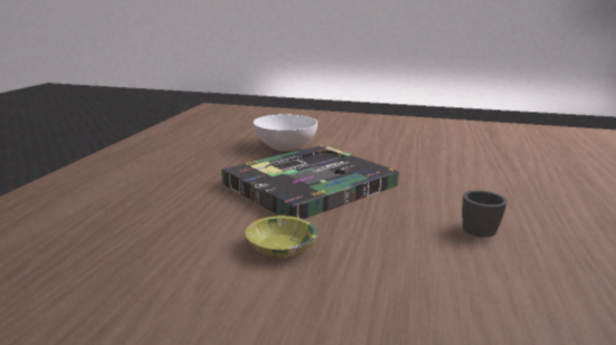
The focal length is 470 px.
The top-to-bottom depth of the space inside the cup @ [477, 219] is 3.5 centimetres.
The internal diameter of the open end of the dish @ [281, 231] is 6.6 centimetres.
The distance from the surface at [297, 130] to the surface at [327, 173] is 14.5 centimetres.
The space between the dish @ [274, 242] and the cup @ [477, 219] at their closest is 16.9 centimetres.
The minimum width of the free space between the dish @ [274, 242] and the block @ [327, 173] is 2.0 centimetres.
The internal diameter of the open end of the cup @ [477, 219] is 3.8 centimetres.
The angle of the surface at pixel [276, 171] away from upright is 85°.
